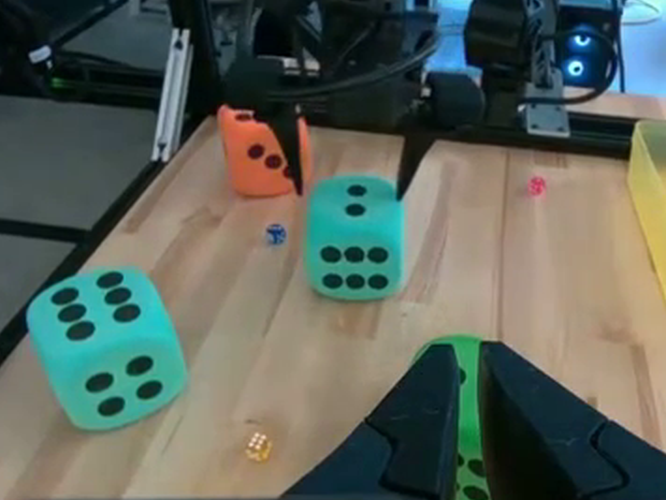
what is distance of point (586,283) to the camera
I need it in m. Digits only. 0.528
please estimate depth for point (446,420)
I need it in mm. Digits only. 75
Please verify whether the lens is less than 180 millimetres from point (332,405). no
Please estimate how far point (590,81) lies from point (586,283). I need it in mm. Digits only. 2072
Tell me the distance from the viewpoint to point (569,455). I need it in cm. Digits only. 6.4
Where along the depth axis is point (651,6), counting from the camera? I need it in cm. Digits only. 350.7
